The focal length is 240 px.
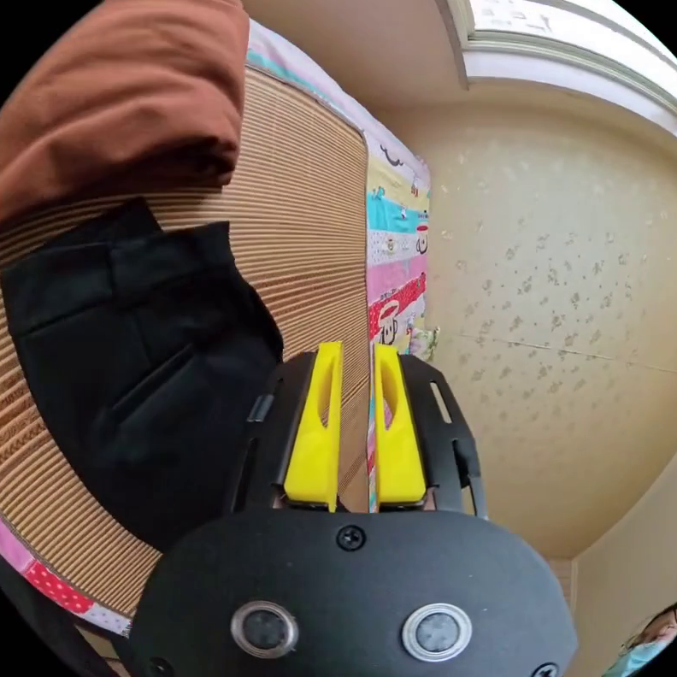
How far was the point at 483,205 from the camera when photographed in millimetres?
1014

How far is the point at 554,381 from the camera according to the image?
102.5 cm

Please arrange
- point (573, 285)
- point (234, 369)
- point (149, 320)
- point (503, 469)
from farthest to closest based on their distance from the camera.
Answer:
point (503, 469) → point (573, 285) → point (234, 369) → point (149, 320)

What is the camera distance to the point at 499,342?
3.775ft

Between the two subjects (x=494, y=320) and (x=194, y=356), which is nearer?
(x=194, y=356)

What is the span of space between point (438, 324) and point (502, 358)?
1.372 ft

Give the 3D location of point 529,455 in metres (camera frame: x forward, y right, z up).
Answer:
(1.189, 1.277, -0.779)

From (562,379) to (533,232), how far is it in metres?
0.832

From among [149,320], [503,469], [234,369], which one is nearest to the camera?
[149,320]

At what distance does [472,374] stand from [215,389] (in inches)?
54.55

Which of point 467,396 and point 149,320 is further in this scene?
point 467,396

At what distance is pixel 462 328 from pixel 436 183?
826 millimetres

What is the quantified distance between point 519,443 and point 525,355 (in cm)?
63.1

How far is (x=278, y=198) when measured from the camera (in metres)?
0.372

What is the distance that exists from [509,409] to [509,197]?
122.5 cm

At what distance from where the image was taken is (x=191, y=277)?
8.87 inches

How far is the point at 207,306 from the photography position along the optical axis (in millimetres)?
257

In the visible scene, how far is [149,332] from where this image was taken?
0.194 m

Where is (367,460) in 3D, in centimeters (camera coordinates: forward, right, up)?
(91.0, 11.5, -49.8)

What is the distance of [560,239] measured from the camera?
0.847 meters

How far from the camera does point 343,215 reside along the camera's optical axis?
54.9 centimetres

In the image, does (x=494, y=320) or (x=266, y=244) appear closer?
(x=266, y=244)

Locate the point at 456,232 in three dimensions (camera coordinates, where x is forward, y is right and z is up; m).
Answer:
(1.126, 0.618, 0.571)
